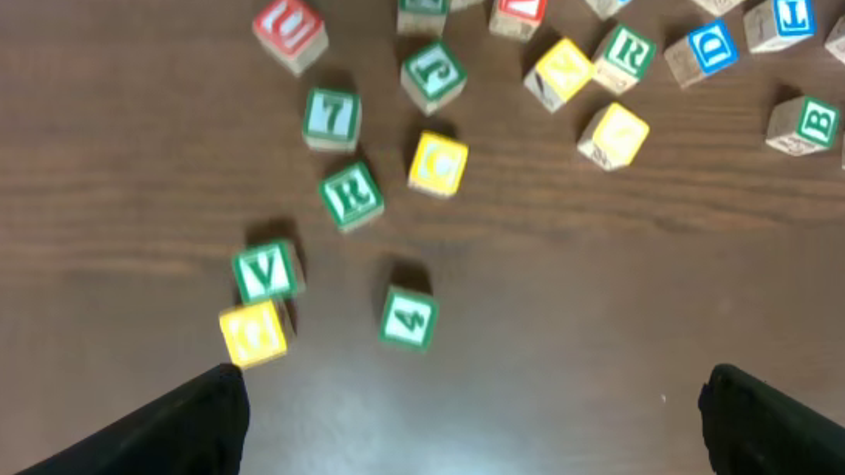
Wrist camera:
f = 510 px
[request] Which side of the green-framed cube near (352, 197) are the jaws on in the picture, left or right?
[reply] right
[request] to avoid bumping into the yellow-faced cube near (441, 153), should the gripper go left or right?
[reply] right
